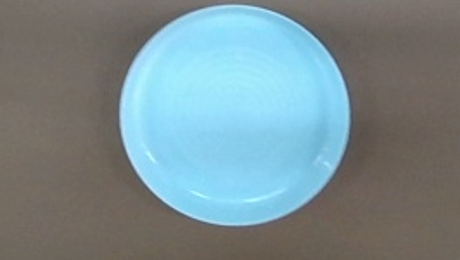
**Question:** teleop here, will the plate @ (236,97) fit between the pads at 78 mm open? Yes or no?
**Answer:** No.

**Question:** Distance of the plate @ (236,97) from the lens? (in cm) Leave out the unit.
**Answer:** 56

